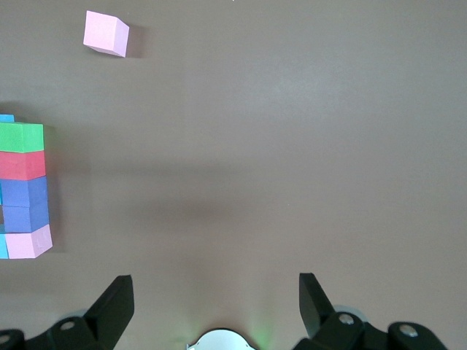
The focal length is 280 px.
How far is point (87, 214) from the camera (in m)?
0.68
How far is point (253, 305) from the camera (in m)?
0.71
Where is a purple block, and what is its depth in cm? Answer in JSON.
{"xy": [22, 219], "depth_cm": 62.1}
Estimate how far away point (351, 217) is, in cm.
65.5
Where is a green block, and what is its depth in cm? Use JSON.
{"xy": [20, 138], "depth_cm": 57.6}
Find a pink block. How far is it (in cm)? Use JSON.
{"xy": [106, 33], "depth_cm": 53.9}
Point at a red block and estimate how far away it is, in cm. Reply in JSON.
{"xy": [17, 165], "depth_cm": 59.5}
